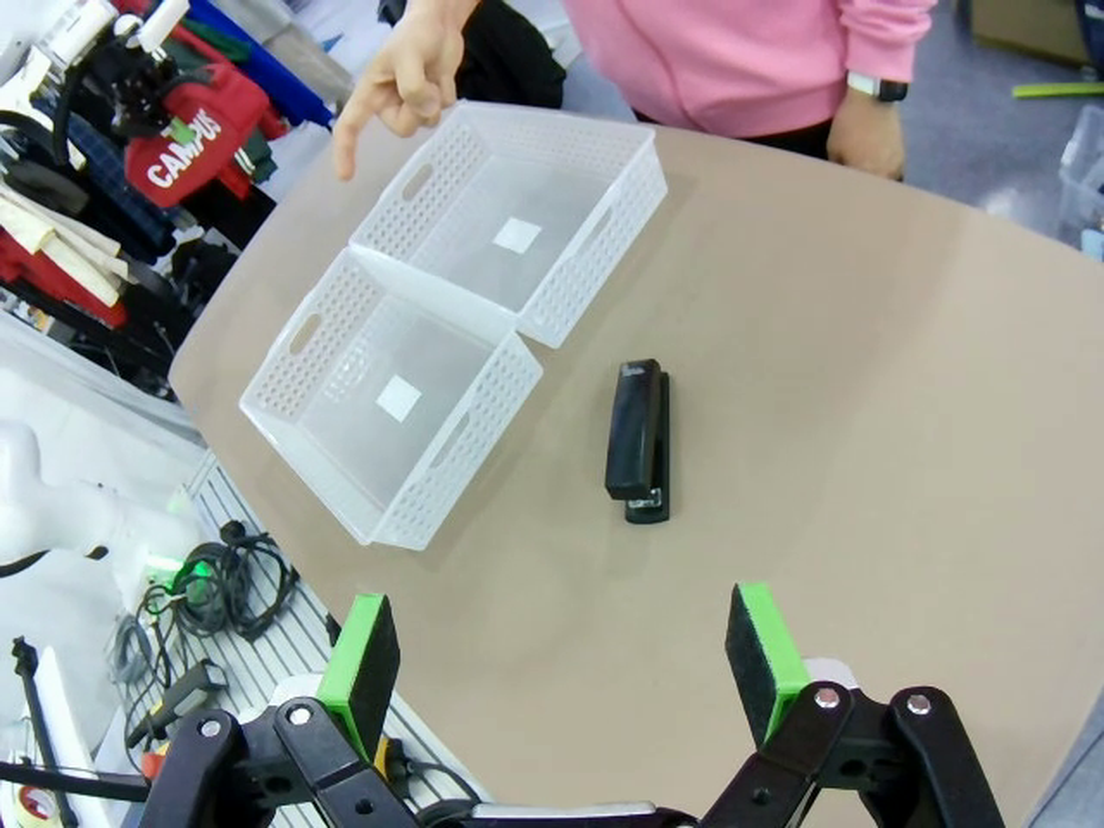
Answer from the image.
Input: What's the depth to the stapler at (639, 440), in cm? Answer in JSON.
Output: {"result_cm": 42.1}
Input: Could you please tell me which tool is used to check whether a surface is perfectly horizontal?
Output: A spirit level
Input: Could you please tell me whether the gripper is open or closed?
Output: The gripper is open, with its two fingers spread well apart.
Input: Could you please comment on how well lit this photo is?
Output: The scene is brightly lit, and the main objects are easy to make out.
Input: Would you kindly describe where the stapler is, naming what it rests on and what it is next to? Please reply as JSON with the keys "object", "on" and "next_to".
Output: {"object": "stapler", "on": "table", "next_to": "plastic baskets"}
